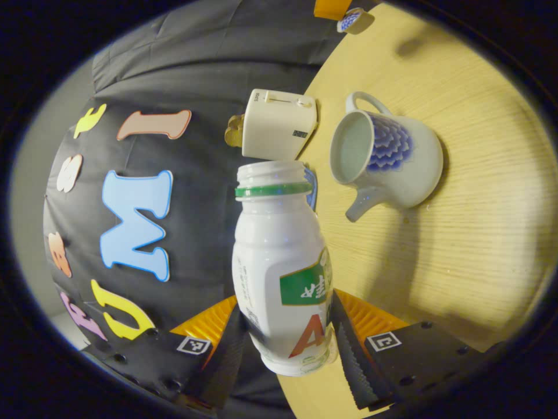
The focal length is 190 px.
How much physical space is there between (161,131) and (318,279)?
75.8 cm

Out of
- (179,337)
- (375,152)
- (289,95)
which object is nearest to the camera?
(179,337)

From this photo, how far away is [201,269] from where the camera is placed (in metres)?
0.520

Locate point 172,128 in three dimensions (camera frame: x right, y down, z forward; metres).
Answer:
(-0.404, -0.348, 0.556)

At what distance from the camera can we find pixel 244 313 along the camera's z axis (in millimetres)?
99

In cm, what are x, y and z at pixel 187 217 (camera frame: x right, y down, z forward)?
(-28.6, 2.9, 53.2)

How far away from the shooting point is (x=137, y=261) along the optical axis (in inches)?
18.76

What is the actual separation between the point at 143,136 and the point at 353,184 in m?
0.786

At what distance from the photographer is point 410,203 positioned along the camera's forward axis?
110mm

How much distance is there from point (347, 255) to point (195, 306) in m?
0.546

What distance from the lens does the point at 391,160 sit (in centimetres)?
8.9

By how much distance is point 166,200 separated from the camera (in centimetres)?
52.2

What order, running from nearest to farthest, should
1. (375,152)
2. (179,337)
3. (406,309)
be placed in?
(179,337), (375,152), (406,309)

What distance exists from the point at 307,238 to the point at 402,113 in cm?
17.7

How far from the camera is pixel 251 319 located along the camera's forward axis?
93 millimetres

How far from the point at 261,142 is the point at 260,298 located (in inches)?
18.05

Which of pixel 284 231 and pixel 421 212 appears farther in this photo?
pixel 421 212

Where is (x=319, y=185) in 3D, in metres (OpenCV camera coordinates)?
(0.082, -0.055, 0.366)

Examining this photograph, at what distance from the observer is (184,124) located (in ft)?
1.855

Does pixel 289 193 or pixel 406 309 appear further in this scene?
pixel 406 309

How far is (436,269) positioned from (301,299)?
109 millimetres

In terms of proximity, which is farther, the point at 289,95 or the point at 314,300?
the point at 289,95

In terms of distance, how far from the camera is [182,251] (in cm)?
51.6
